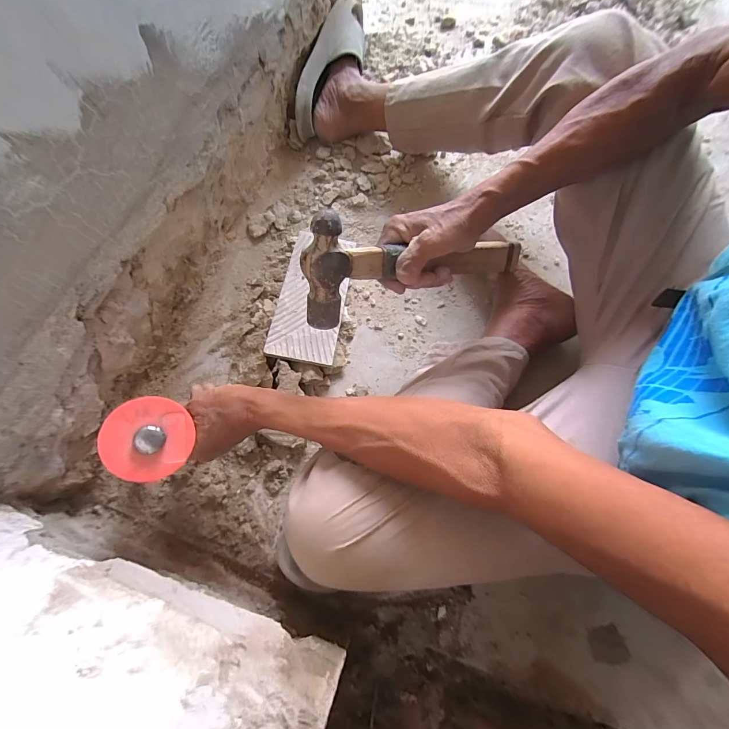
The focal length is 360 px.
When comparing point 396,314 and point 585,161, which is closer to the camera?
point 585,161

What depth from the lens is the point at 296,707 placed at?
22.4cm

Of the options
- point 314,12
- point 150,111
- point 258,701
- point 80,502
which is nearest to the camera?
point 258,701

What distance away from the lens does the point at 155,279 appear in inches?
18.05

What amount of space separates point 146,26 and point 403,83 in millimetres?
363

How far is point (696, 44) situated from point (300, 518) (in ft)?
1.728

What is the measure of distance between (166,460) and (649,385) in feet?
1.406

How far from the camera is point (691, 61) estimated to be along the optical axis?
29.4 cm

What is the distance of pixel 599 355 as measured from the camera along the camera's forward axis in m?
0.374

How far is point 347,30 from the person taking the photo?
60.1 cm

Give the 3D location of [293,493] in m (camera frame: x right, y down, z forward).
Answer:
(-0.066, 0.120, 0.337)

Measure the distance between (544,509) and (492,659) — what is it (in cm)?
29.7

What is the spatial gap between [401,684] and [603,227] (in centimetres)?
55.4

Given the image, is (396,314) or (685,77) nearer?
(685,77)

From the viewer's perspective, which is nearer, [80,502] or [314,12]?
[80,502]

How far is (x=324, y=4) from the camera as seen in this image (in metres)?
0.580

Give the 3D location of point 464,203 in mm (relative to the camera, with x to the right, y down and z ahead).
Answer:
(101, -163, 359)

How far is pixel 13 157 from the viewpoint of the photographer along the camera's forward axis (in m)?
0.270

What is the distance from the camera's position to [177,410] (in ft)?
1.160

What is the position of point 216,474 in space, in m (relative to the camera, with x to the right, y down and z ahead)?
(-0.197, 0.146, 0.476)

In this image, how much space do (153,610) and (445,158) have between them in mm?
727

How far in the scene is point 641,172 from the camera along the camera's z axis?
0.361 metres

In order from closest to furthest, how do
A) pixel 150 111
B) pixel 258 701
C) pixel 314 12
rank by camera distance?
1. pixel 258 701
2. pixel 150 111
3. pixel 314 12
